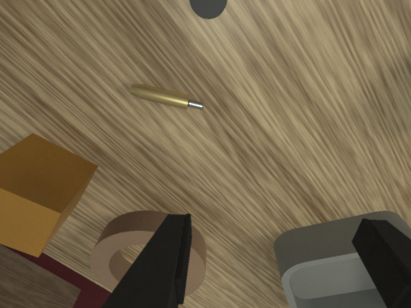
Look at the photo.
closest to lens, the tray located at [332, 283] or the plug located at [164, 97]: the plug
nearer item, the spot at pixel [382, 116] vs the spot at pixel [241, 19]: the spot at pixel [241, 19]
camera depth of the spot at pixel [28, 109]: 18.3 cm
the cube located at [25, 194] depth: 15.7 cm
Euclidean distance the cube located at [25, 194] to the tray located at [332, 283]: 31.3 cm
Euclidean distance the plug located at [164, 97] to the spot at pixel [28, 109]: 10.7 cm
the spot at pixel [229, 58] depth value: 15.5 cm
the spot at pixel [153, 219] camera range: 22.4 cm
